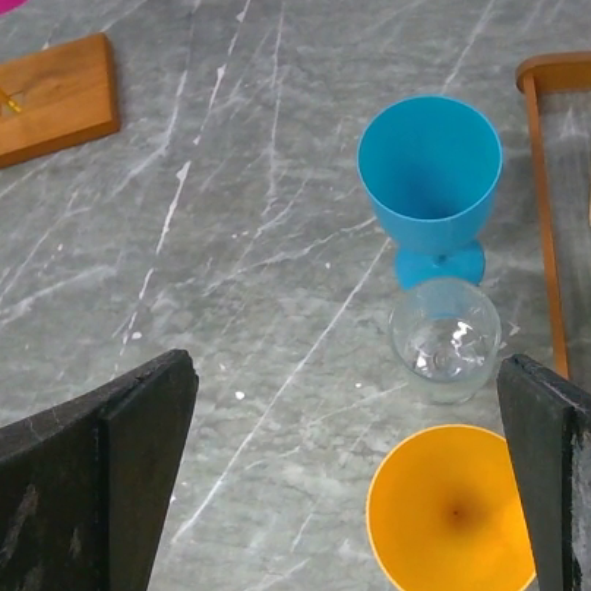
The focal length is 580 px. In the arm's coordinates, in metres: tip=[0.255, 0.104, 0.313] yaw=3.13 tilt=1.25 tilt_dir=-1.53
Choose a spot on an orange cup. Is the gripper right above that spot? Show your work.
Orange cup: at (452, 518)
Going straight down, the gripper lands at: (406, 430)
Gap right in the image ≈ 0.018 m
Gap up in the image ≈ -0.042 m
Image right, in the arm's axes = (cos(yaw), sin(yaw)) = (cos(3.13), sin(3.13)) = (-1.000, 0.012)
Image up, in the arm's axes = (-sin(yaw), cos(yaw)) = (-0.012, -1.000)
Move = gap right * image right + gap up * image up = 0.018 * (-1.000, 0.012) + (-0.042) * (-0.012, -1.000) = (-0.017, 0.042) m
New position = tip + move = (0.255, 0.104) + (-0.017, 0.042) = (0.238, 0.146) m
Length of the move = sqrt((-0.017)^2 + 0.042^2) = 0.045 m
Lined up (within 0.02 m)? 0.045 >= 0.02, so no
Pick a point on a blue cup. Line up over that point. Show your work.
Blue cup: at (430, 166)
Going straight down, the gripper lands at: (406, 430)
Gap right in the image ≈ 0.014 m
Gap up in the image ≈ 0.182 m
Image right, in the arm's axes = (cos(yaw), sin(yaw)) = (cos(3.13), sin(3.13)) = (-1.000, 0.012)
Image up, in the arm's axes = (-sin(yaw), cos(yaw)) = (-0.012, -1.000)
Move = gap right * image right + gap up * image up = 0.014 * (-1.000, 0.012) + 0.182 * (-0.012, -1.000) = (-0.016, -0.182) m
New position = tip + move = (0.255, 0.104) + (-0.016, -0.182) = (0.239, -0.078) m
Length of the move = sqrt((-0.016)^2 + (-0.182)^2) = 0.183 m
Already lined up (within 0.02 m)? 0.183 >= 0.02, so no
